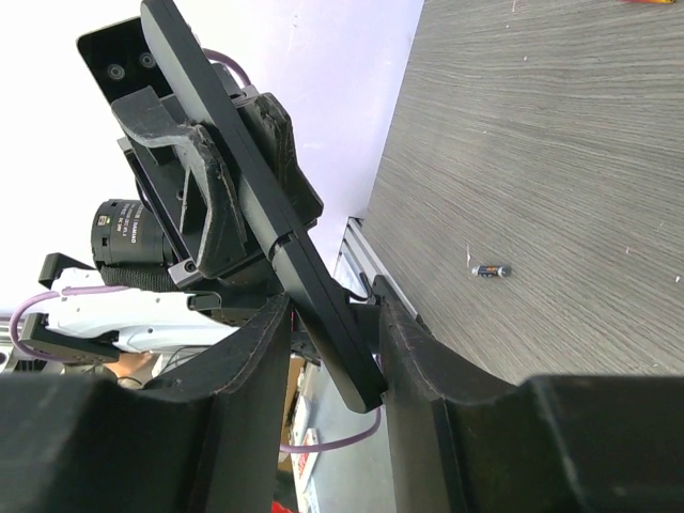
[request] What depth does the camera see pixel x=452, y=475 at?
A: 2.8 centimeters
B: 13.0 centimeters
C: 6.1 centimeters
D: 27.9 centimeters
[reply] C
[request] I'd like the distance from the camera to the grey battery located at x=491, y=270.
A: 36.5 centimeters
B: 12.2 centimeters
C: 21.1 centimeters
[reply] A
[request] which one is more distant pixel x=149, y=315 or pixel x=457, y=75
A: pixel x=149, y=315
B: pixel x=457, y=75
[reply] B
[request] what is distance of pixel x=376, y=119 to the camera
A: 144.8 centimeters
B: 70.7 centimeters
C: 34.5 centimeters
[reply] B
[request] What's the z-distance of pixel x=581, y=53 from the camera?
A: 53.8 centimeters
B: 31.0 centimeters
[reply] B
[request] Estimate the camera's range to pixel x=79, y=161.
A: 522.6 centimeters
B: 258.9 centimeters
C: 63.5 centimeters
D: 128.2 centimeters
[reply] C
